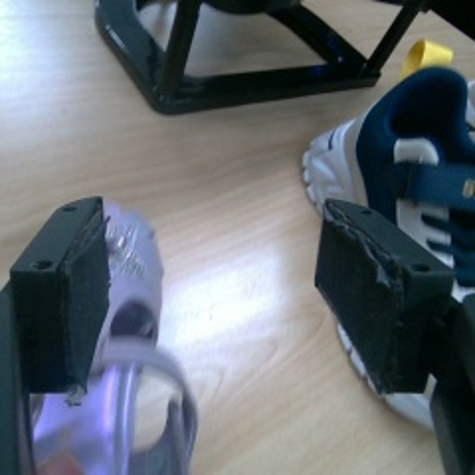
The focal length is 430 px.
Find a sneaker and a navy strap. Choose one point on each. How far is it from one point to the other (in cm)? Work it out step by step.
Sneaker: at (400, 163), depth: about 23.1 cm
Navy strap: at (468, 189), depth: about 21.0 cm
Gap in the image plane: about 2.8 cm
Depth gap = 23.1 - 21.0 = 2.1 cm
Straight-line distance = sqrt(gap in the image plane^2 + depth gap^2) = sqrt(2.8^2 + 2.1^2) = 3.5 cm
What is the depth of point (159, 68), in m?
0.347
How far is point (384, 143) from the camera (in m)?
0.249
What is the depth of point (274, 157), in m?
0.335
